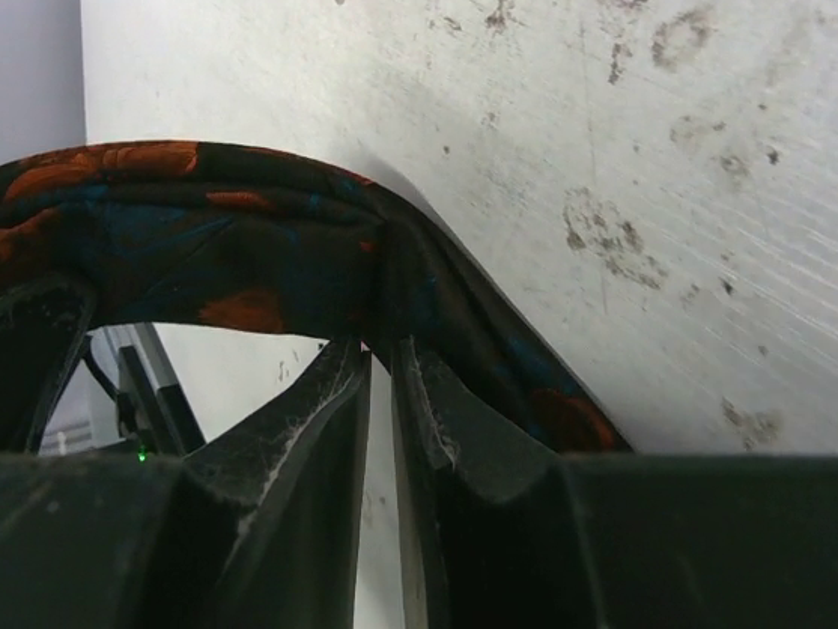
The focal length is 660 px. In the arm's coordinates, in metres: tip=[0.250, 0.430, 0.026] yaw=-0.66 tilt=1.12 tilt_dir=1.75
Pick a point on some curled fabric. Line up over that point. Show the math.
Curled fabric: at (226, 237)
Going straight down, the gripper lands at: (382, 346)
Error right in the image ≈ -0.016 m
Error up in the image ≈ 0.026 m
Image right, in the arm's axes = (cos(yaw), sin(yaw)) = (cos(-0.66), sin(-0.66)) = (0.790, -0.613)
Image up, in the arm's axes = (-sin(yaw), cos(yaw)) = (0.613, 0.790)
Move = error right × image right + error up × image up = -0.016 × (0.790, -0.613) + 0.026 × (0.613, 0.790) = (0.003, 0.030) m
Goal = tip + move = (0.250, 0.430) + (0.003, 0.030) = (0.253, 0.460) m
Length of the move = √(0.003² + 0.030²) = 0.030 m
Lined up before moving (within 0.02 m)? 0.030 ≥ 0.02, so no
